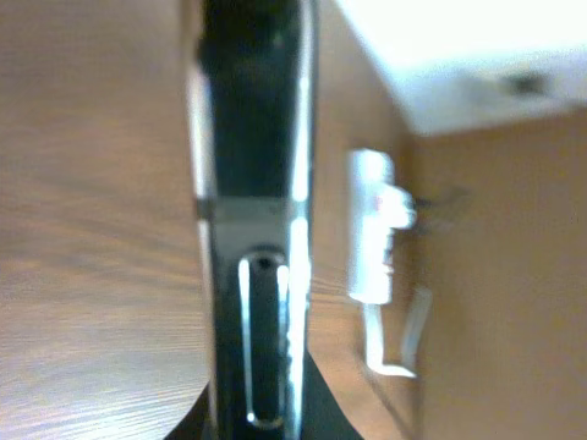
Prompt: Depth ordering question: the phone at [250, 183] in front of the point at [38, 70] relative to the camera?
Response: yes

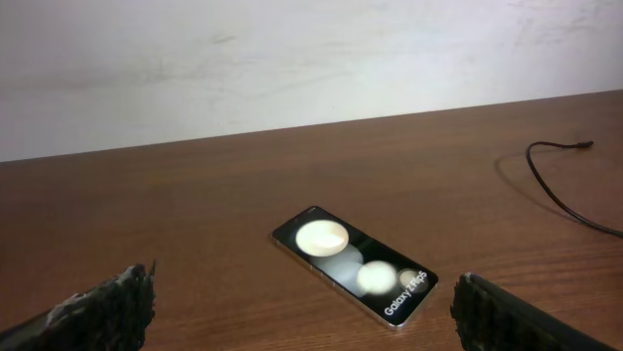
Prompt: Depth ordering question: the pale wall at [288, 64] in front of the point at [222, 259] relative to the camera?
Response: no

